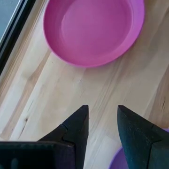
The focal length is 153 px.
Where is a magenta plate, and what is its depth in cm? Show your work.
Position in the image: (92, 28)
Edges: (44, 33), (139, 33)
Apparent span = 139 - 44 = 95 px
Real span ~ 18.3 cm
Depth = focal length * real span / apparent span = 153 * 18.3 / 95 = 29.5 cm
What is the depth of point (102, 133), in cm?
28.3
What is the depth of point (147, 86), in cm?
27.2
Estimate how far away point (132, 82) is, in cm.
27.9
